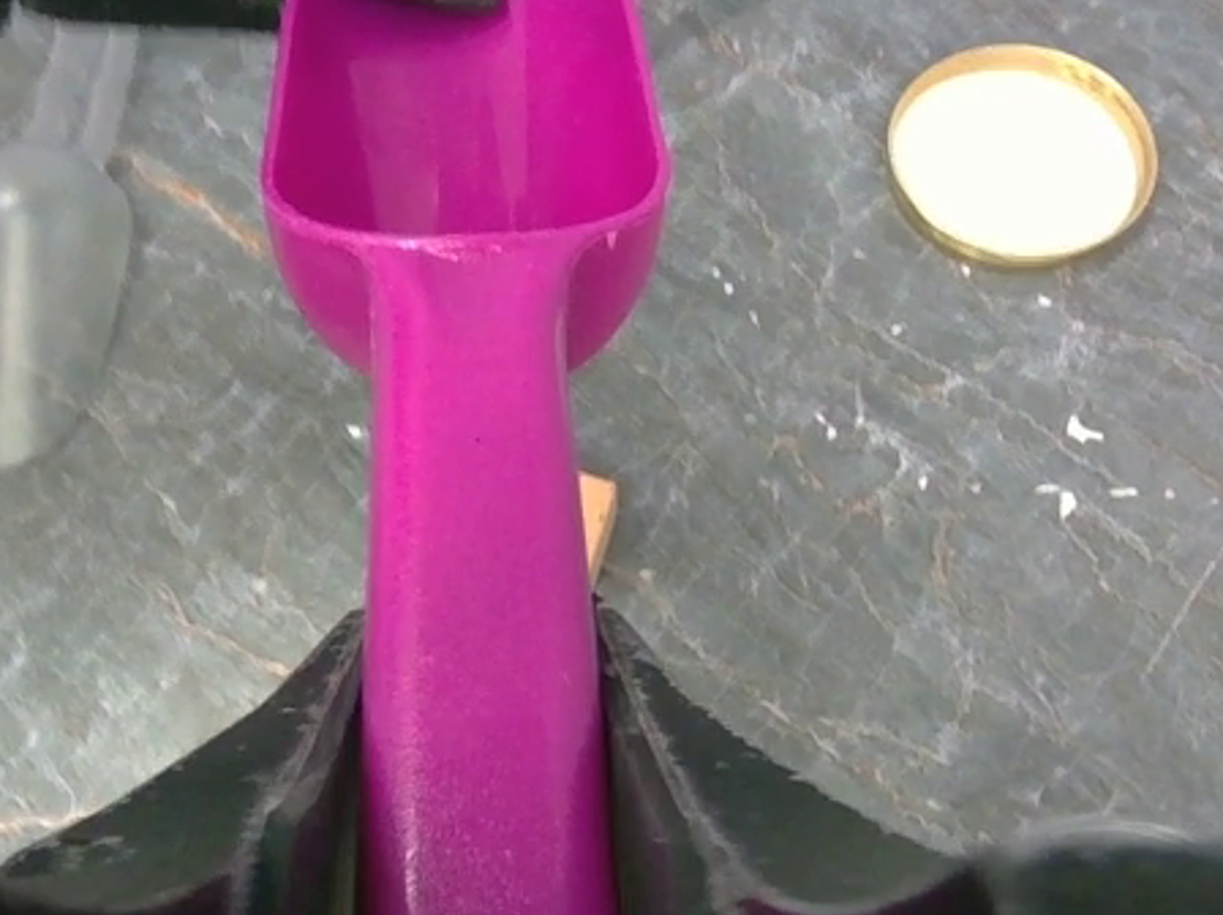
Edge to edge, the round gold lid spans 9cm.
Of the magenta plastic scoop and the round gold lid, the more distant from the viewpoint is the round gold lid.
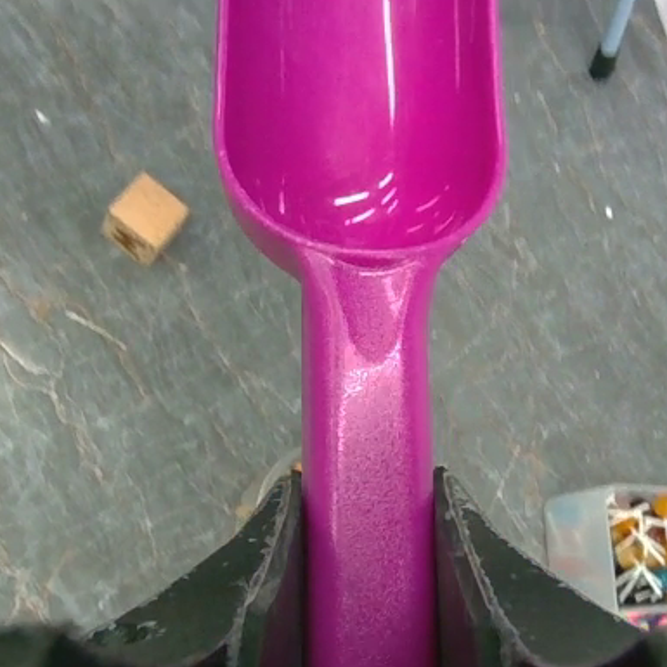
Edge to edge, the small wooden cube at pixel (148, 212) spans 3cm.
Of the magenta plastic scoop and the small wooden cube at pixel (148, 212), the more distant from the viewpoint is the small wooden cube.
